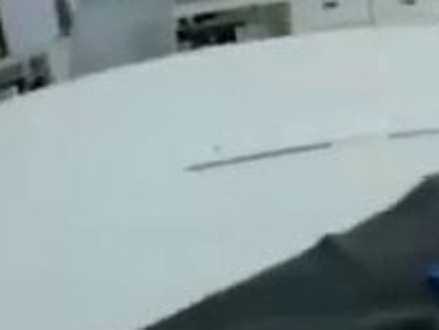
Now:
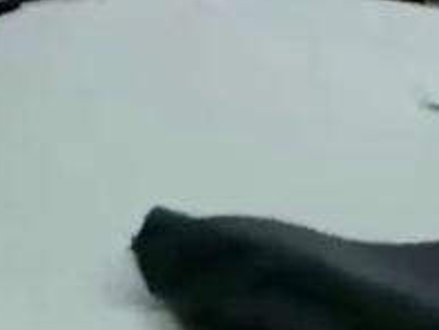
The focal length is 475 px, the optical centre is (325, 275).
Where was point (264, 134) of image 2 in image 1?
[43, 258]
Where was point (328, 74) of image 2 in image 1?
[101, 170]
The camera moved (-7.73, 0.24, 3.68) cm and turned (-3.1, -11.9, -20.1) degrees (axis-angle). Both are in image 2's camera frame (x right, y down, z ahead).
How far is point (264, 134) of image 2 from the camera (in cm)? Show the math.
Match in image 1: (43, 258)
Lens distortion: too large to triangulate
Depth by eye ≈ 28.2 cm
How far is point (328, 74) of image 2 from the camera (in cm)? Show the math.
Match in image 1: (101, 170)
Lens distortion: too large to triangulate
Depth by eye ≈ 38.7 cm
